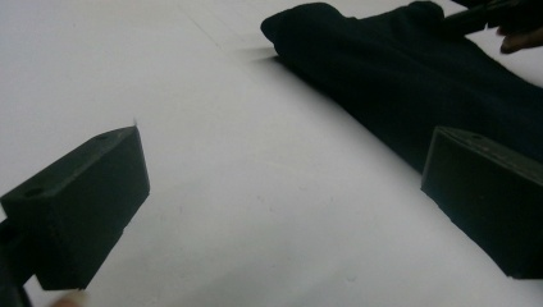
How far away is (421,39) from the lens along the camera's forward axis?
1.033 feet

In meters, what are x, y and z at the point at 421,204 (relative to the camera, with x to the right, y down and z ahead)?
(0.095, 0.032, 0.175)

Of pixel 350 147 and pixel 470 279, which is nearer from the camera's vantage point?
pixel 470 279

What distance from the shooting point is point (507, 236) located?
63mm

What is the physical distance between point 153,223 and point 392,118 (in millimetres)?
177

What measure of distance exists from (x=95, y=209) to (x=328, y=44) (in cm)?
21.4

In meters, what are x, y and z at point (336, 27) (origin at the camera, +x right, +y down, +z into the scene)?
(0.054, -0.106, 0.233)

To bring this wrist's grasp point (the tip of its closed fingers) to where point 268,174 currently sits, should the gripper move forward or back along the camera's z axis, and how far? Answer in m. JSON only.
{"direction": "forward", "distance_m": 0.063}

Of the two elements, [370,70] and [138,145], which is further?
[370,70]

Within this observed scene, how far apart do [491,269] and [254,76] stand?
0.690 feet

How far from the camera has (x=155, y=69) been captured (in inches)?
8.88

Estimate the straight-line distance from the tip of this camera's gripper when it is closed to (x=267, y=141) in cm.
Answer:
8.3

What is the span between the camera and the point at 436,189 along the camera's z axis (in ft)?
0.271

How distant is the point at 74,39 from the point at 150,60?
0.232 ft

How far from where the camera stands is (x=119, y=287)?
115mm

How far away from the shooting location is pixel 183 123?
0.189 m

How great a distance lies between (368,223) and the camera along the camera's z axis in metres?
0.159

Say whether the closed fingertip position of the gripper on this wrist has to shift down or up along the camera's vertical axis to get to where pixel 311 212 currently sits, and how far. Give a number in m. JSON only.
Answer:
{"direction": "down", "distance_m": 0.038}

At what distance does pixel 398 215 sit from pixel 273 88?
13.7cm

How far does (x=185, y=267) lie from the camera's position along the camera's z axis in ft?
0.409

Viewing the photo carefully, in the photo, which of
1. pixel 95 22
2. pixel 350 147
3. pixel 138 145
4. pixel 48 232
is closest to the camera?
pixel 48 232

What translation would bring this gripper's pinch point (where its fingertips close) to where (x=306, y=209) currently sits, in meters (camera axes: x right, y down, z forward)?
(0.015, 0.036, 0.050)

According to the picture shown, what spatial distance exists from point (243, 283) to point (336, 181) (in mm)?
85

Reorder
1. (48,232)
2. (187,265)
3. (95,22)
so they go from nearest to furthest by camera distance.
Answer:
(48,232)
(187,265)
(95,22)

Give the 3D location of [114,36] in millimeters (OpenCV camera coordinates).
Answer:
(-143, -107, 251)

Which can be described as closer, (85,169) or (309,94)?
(85,169)

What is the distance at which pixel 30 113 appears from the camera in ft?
0.567
